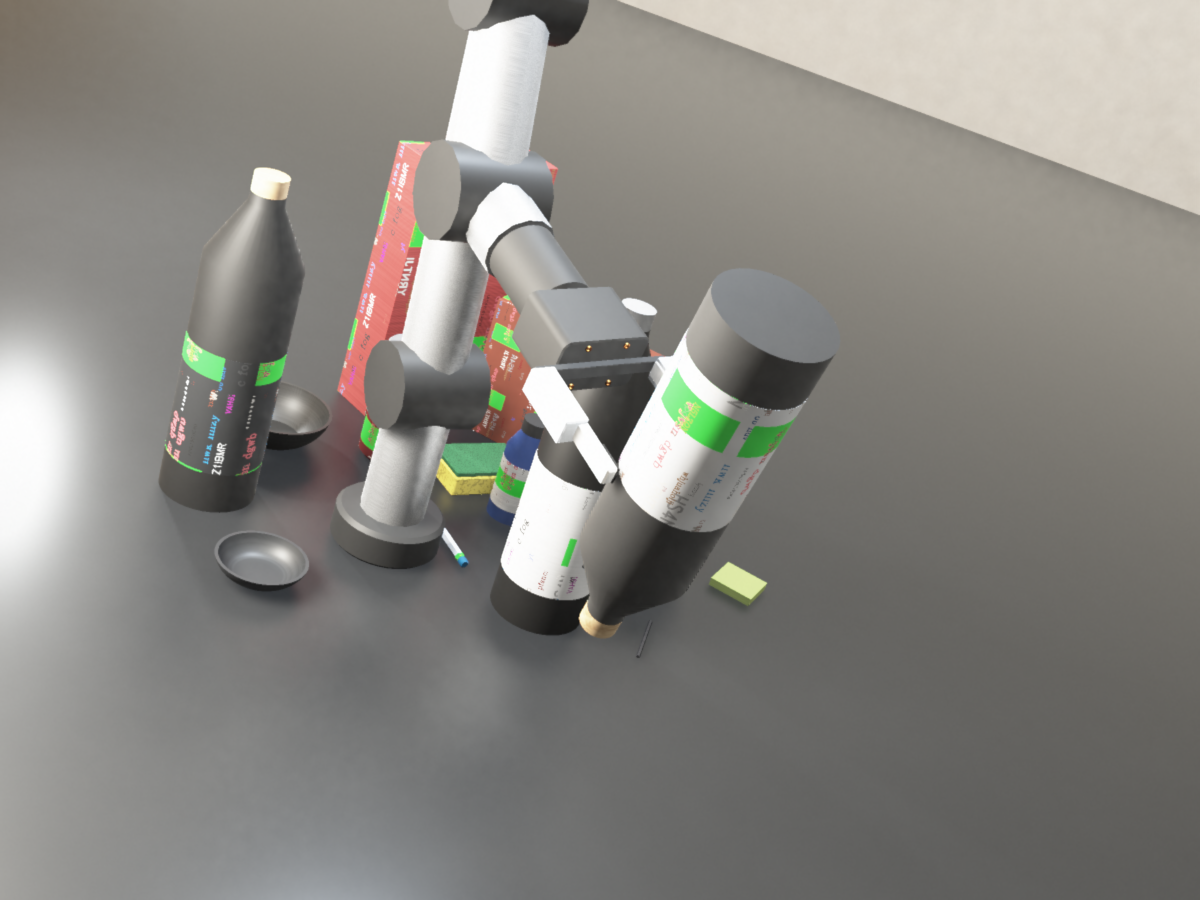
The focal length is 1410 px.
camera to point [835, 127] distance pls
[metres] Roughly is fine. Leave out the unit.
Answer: 3.8
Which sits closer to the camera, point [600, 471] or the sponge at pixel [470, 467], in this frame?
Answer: point [600, 471]
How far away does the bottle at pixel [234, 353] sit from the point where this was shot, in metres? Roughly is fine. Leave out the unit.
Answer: 1.2
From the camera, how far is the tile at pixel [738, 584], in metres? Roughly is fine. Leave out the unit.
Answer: 1.4
